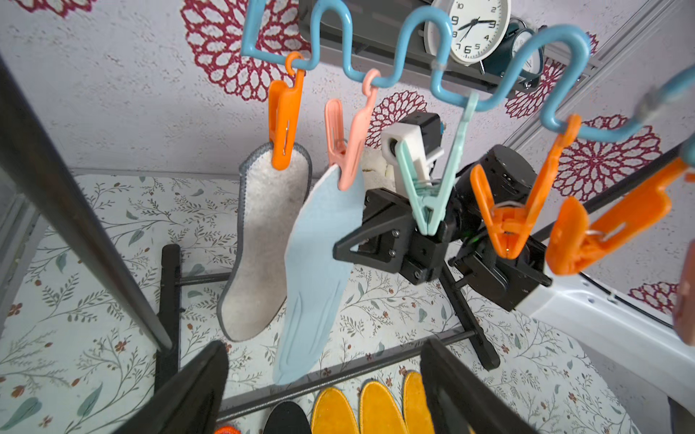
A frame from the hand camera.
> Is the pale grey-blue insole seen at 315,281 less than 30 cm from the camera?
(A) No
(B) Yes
(B)
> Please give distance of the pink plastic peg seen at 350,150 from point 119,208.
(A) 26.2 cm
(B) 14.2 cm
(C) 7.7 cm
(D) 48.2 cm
(D)
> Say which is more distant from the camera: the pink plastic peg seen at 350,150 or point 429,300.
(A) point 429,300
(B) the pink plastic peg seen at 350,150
(A)
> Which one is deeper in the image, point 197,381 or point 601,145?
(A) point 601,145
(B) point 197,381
(A)
